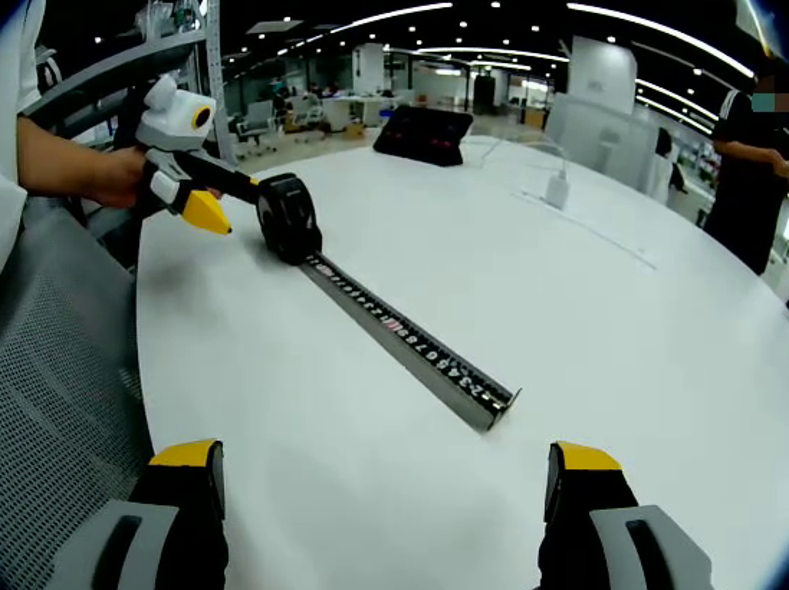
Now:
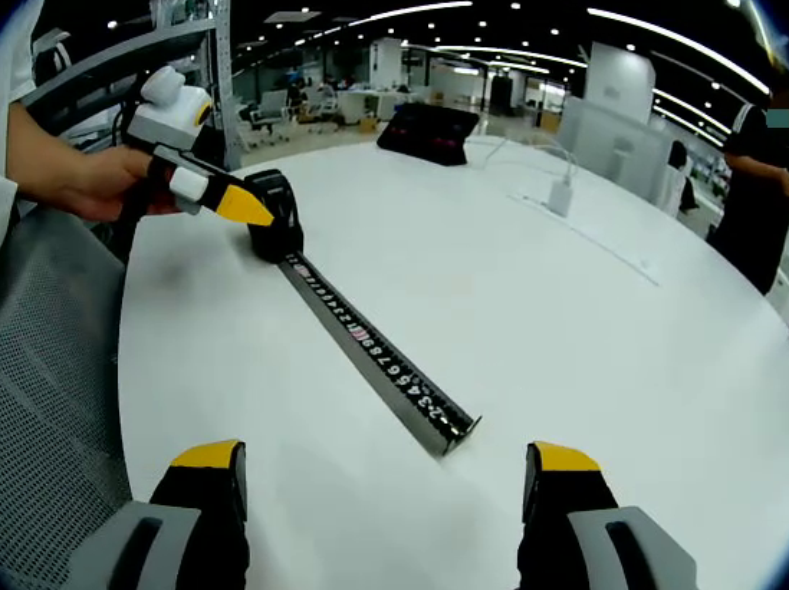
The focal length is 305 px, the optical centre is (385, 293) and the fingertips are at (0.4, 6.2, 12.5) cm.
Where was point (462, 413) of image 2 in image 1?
[501, 389]
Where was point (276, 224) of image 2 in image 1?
[296, 226]
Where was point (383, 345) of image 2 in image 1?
[417, 333]
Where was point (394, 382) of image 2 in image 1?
[435, 366]
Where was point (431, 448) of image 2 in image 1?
[475, 424]
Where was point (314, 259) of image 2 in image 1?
[333, 258]
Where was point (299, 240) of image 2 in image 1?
[318, 241]
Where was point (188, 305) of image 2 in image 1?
[207, 309]
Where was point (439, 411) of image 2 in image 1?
[479, 389]
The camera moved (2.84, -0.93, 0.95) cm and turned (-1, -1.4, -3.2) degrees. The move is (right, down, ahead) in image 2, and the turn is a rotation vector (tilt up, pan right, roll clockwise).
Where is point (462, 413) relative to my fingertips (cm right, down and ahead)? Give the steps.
Same point in image 1: (501, 389)
Lens distortion: too large to triangulate
Estimated depth ≈ 16.7 cm
Right of the camera ≈ 4.5 cm
Down from the camera ≈ 7.2 cm
Offset = (right, down, depth) - fingertips = (4.5, 7.2, 16.7) - (0.4, 6.2, 12.5) = (4.1, 1.0, 4.2) cm
Between the fingers? no
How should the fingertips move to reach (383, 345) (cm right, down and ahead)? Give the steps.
Same point in image 1: (417, 333)
Lens distortion: small
Corrected for the turn = (417, 333) rotated by (1, 1.4, 3.2) degrees = (422, 330)
Shift in x = 422 - 383 = 39 px
Pixels from centre = 422 - 385 = 37 px
Depth = (focal length × move right - pixels from centre × move ahead) / shift = (305 × 2.84 - 37 × 0.95) / 39 = (866.2 - 35.15) / 39 = 831.05 / 39 = 21.3 cm
Right of the camera = (x - centre x) × depth / focal length = (383 - 385) × 21.3 / 305 = -0.1 cm
Down from the camera = (y - centre y) × depth / focal length = (345 - 293) × 21.3 / 305 = 3.6 cm
Offset = (right, down, depth) - fingertips = (-0.1, 3.6, 21.3) - (0.4, 6.2, 12.5) = (-0.5, -2.6, 8.8) cm
Between the fingers? no
